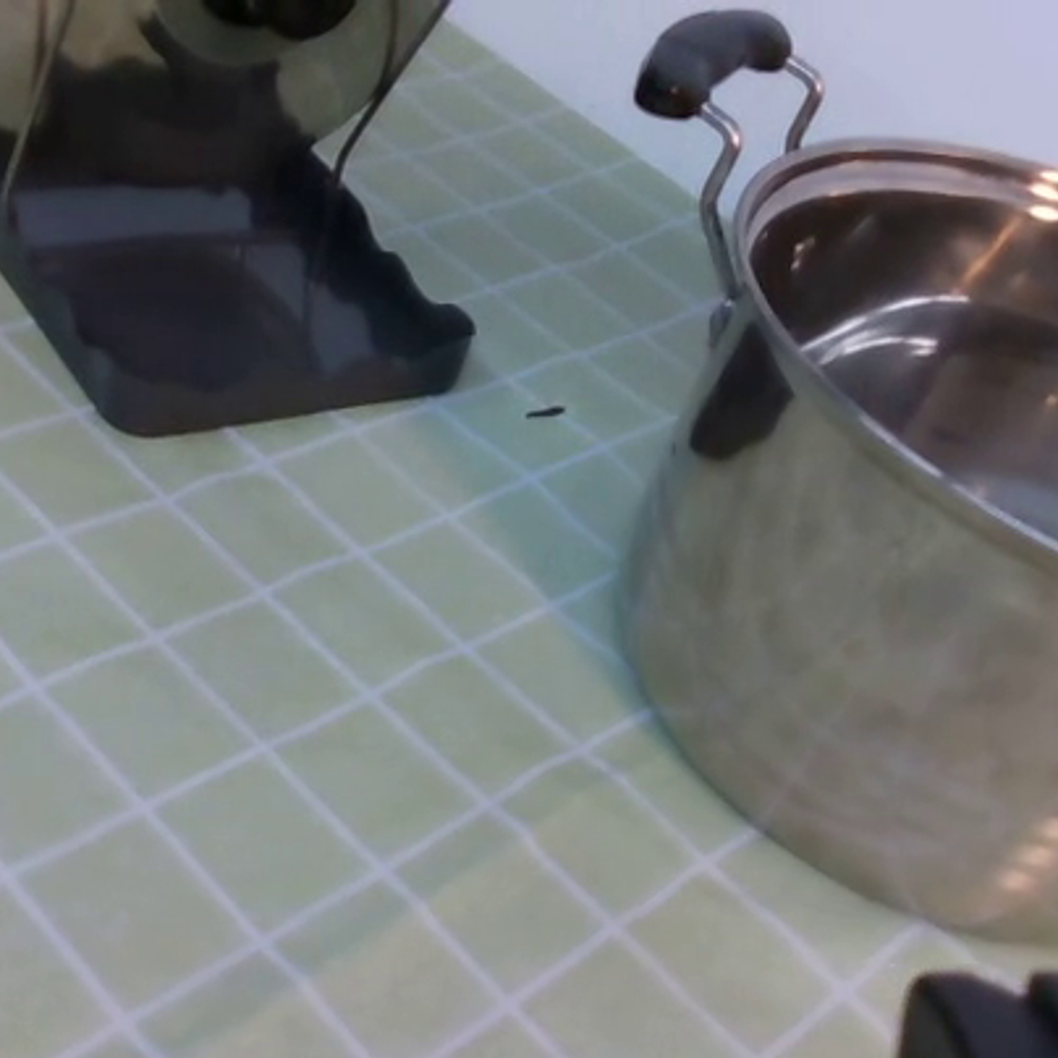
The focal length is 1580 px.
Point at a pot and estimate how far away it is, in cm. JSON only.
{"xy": [965, 580], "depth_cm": 38.2}
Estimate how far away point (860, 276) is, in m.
0.506
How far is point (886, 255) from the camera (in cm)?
50.7
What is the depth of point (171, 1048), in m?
0.366
